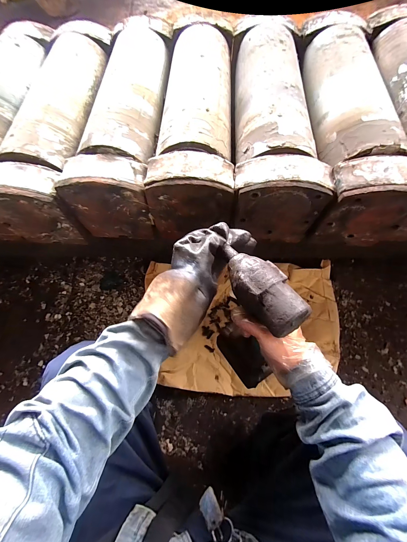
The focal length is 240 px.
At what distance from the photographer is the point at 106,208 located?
45.6cm

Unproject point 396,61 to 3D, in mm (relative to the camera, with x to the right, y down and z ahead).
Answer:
(443, -482, 544)

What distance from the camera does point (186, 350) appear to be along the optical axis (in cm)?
70.8

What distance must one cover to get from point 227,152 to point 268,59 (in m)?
0.242

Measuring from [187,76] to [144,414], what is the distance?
0.678 m

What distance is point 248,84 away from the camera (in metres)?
0.518

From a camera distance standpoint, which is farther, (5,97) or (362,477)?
(5,97)

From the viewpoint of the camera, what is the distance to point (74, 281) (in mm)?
853

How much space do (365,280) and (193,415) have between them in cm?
73.1

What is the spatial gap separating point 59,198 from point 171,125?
253mm

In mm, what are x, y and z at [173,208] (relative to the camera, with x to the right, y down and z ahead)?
(-56, -118, 444)

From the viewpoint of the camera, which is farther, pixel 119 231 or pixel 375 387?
pixel 375 387

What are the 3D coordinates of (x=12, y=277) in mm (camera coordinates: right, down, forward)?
(-692, 22, 858)

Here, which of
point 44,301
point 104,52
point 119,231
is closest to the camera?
point 119,231

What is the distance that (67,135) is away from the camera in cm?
49.2

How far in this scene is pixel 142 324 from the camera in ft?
0.964

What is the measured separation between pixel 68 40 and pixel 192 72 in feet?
1.163

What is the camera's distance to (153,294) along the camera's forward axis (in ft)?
1.015

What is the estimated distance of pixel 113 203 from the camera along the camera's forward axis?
445 millimetres

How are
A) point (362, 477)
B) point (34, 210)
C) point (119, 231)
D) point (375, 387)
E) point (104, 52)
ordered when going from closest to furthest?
point (362, 477), point (34, 210), point (119, 231), point (104, 52), point (375, 387)

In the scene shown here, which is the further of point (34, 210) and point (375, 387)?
point (375, 387)

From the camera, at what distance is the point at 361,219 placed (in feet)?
1.418

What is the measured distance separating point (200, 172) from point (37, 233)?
15.37 inches
